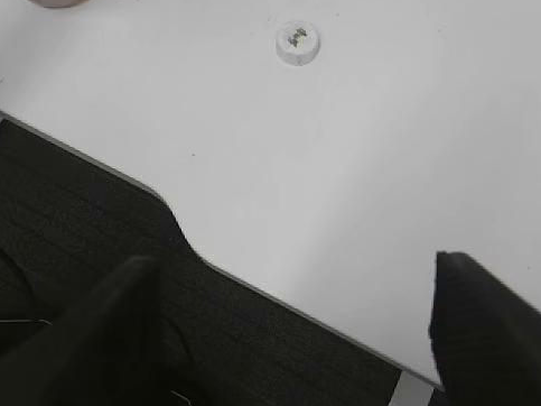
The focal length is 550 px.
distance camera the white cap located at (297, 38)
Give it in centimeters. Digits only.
38.1
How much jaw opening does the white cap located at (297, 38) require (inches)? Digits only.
1.2
